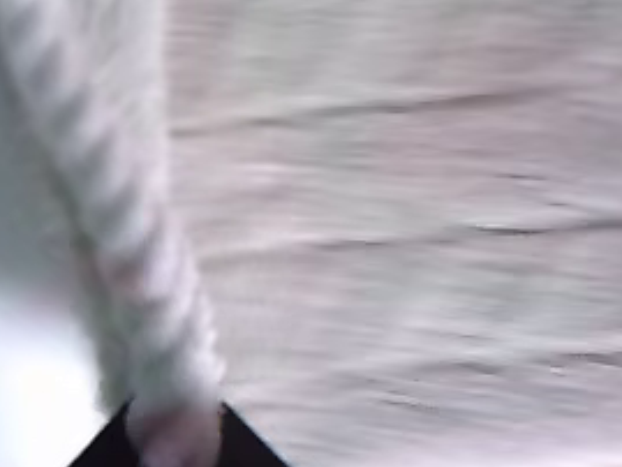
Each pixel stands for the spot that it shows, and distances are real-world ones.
Can you estimate how far pixel (579,401) is from pixel (445,26)?
Answer:
0.06 m
Please give distance of pixel (602,5) from pixel (553,417).
Answer:
0.06 m
Given 0.2 m, is pixel (602,5) nearer the camera than that? Yes or no?
Answer:
yes
Not the pixel distance, the real one: how far is pixel (514,377) from pixel (491,10)?
Answer:
0.06 m
distance camera pixel (579,401)
Answer:
0.17 m
